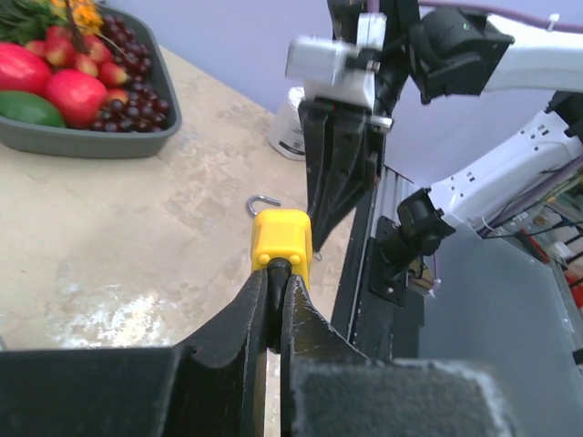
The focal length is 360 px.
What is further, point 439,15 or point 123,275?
point 123,275

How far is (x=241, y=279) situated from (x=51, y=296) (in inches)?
8.70

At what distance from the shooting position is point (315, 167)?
309mm

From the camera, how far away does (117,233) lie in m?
0.453

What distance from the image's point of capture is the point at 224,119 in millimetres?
705

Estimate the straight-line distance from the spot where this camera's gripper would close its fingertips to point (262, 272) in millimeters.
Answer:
12

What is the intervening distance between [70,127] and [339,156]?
0.416 m

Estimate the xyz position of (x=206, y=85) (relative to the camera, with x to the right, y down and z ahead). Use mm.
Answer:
(-193, -289, 751)

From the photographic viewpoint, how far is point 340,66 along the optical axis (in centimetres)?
23.6

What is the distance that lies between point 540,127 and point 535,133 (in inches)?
0.40

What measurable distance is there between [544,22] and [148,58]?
593 mm

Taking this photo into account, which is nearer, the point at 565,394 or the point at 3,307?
the point at 3,307

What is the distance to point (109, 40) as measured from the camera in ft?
1.954

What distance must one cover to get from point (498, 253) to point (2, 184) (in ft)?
3.149

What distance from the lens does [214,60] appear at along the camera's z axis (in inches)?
32.03

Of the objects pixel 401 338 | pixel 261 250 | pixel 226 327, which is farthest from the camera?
pixel 401 338

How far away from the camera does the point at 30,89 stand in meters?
0.464

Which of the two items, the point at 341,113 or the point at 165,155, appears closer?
the point at 341,113

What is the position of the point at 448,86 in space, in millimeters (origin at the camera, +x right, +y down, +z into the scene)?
(143, -127, 333)

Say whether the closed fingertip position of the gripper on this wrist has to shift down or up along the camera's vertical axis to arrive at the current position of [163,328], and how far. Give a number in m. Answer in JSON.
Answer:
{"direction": "down", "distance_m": 0.099}

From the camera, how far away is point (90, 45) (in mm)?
541

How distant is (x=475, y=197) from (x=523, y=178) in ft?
0.214

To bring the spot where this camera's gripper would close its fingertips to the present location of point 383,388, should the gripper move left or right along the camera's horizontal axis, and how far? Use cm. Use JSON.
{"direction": "right", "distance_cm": 1.6}

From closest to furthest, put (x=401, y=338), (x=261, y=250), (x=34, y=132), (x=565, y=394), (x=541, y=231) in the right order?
1. (x=261, y=250)
2. (x=34, y=132)
3. (x=401, y=338)
4. (x=565, y=394)
5. (x=541, y=231)

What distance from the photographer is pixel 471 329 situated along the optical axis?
2.100 ft

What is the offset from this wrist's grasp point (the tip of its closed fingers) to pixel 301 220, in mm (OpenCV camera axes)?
(10, -25, 17)

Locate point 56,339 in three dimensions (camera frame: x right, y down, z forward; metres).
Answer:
(-0.242, 0.119, 0.353)
